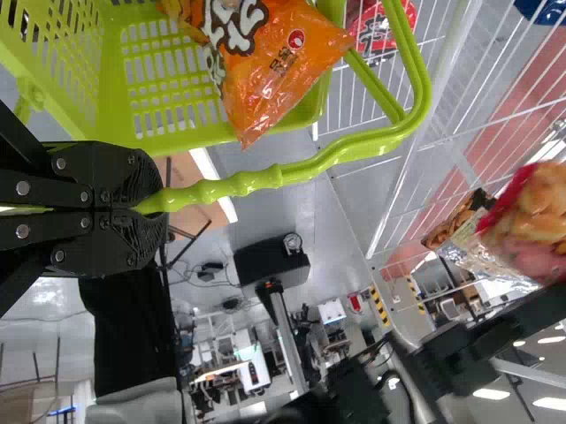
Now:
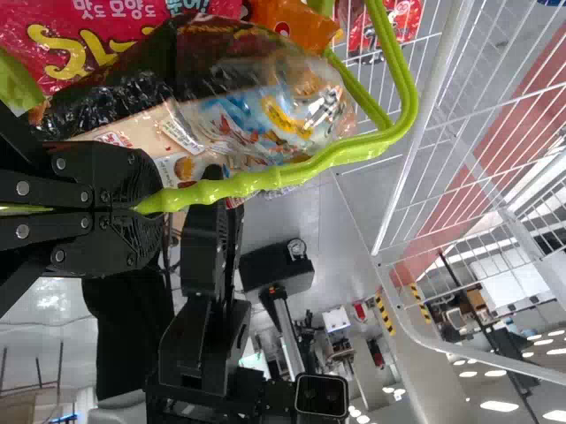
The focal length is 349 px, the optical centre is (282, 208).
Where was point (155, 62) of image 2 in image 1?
moved
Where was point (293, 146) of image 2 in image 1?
moved
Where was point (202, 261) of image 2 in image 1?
moved
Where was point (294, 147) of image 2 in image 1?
moved
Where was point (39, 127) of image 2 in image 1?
hidden
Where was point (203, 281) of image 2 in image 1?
moved
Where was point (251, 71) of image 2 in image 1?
moved
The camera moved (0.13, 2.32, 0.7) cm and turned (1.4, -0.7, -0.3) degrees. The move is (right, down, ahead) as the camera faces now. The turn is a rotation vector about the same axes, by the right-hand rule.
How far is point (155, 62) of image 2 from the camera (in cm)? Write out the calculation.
Match in image 1: it moved, so can't triangulate
Depth by eye ≈ 19.8 cm
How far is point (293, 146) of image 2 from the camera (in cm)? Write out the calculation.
Match in image 1: it moved, so can't triangulate
Depth by eye ≈ 19.5 cm
